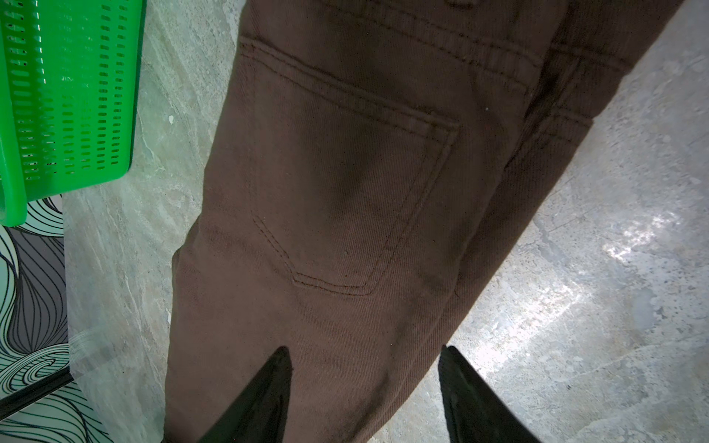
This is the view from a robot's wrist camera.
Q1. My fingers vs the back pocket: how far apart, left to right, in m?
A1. Close to 0.007 m left.

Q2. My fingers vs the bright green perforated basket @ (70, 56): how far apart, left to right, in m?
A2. Close to 0.233 m left.

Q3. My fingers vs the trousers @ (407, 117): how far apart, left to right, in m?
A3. Close to 0.022 m right.

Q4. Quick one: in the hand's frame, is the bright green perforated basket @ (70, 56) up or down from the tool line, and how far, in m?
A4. Move 0.106 m up.

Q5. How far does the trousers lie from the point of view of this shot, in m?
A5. 0.119 m from the camera.

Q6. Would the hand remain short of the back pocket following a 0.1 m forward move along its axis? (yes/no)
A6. no

